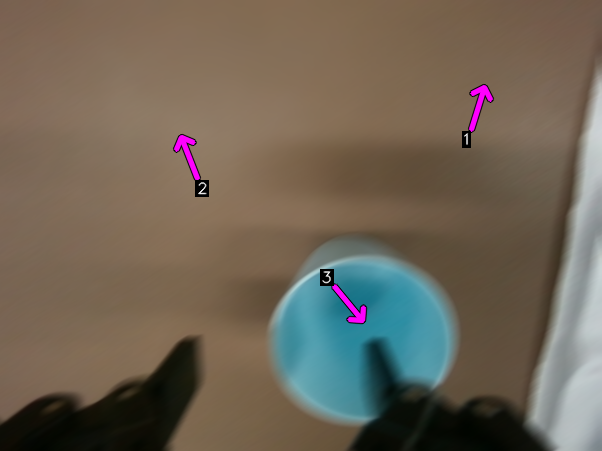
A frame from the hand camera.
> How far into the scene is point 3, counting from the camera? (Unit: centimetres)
22.9 centimeters
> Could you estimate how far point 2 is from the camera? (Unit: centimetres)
21.8 centimeters
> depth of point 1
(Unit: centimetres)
20.6 centimeters
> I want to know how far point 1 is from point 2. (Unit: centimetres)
17.9 centimeters
